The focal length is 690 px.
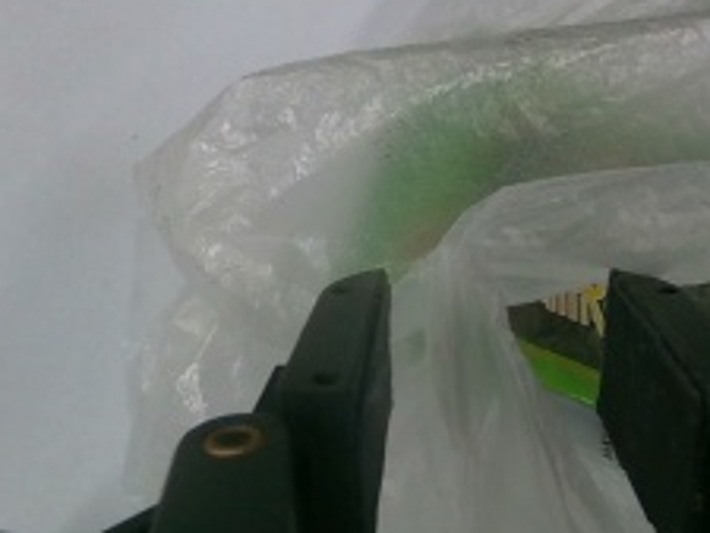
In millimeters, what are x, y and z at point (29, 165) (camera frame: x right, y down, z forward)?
(-99, -31, 225)

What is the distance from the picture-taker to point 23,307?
0.21 metres

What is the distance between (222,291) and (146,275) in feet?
0.09

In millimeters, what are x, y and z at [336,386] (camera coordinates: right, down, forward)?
(-2, 13, 76)

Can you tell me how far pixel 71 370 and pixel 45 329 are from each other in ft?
0.05

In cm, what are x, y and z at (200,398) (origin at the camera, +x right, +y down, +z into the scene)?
(-4.3, 3.8, 19.8)

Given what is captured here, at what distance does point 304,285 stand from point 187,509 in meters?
0.13

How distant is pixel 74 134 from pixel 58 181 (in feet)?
0.06

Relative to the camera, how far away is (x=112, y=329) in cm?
20.9

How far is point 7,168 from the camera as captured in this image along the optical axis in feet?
0.73

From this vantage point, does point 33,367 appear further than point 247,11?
No

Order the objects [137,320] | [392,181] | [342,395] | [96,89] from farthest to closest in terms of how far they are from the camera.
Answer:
[96,89]
[137,320]
[392,181]
[342,395]

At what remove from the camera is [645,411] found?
0.08 meters

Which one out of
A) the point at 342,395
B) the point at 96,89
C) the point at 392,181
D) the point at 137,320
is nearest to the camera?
the point at 342,395

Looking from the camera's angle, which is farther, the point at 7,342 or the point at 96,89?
the point at 96,89

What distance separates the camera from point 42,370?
0.20 metres

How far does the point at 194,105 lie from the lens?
9.34 inches

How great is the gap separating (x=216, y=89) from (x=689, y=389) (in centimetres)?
20.2

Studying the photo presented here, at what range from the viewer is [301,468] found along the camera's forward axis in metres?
0.08

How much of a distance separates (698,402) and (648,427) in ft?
0.04

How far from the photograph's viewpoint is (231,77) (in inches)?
9.55

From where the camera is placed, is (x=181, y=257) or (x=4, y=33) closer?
(x=181, y=257)

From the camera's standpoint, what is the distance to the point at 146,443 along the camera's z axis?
0.20 meters
